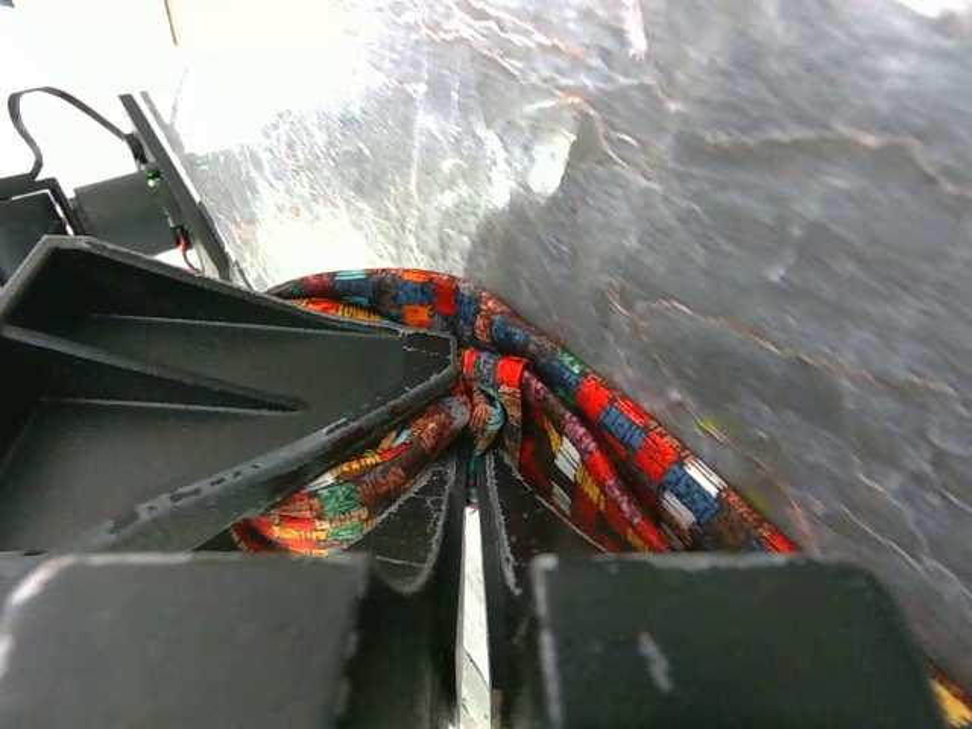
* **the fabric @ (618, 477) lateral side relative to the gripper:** right
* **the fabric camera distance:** 10.6 cm
